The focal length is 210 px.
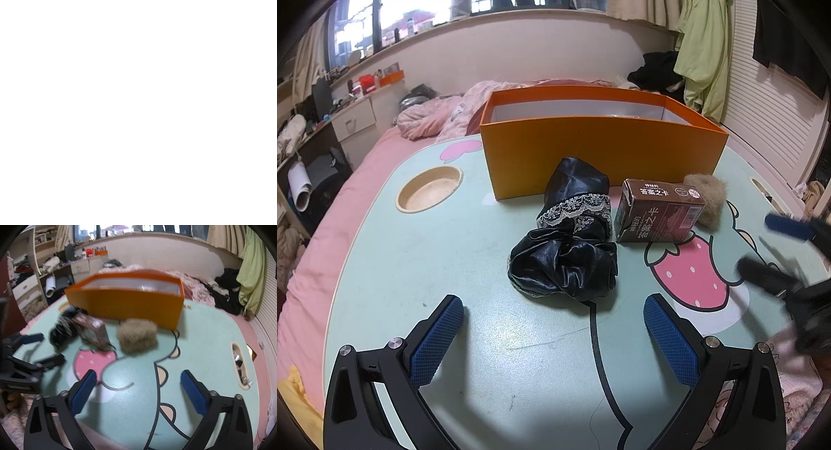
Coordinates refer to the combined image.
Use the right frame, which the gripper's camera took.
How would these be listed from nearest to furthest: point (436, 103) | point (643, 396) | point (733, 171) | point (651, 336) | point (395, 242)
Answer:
1. point (643, 396)
2. point (651, 336)
3. point (395, 242)
4. point (733, 171)
5. point (436, 103)

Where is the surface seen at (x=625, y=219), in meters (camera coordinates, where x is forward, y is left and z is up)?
(0.132, -0.045, 0.010)

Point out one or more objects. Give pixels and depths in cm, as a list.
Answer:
- orange box (603, 152): 15.9 cm
- mint cartoon table (421, 263): 13.3 cm
- brown carton (658, 215): 12.7 cm
- tan fluffy ball (710, 197): 14.0 cm

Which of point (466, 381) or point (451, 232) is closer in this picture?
point (466, 381)

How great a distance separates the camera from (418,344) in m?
0.063

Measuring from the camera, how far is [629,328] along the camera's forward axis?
106 mm

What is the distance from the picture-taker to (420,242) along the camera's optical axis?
14.7cm

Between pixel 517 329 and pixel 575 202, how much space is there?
76mm

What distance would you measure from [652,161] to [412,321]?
22.8 centimetres

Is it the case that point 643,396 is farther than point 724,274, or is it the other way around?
point 724,274

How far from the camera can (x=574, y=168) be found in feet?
0.401

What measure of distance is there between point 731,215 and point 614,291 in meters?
0.167

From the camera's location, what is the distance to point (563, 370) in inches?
3.62

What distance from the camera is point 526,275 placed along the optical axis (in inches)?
4.46

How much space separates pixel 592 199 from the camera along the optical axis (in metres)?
0.113

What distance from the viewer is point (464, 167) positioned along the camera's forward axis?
218mm

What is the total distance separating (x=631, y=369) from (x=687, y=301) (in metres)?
0.058

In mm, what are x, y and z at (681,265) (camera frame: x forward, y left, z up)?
(133, -91, -22)
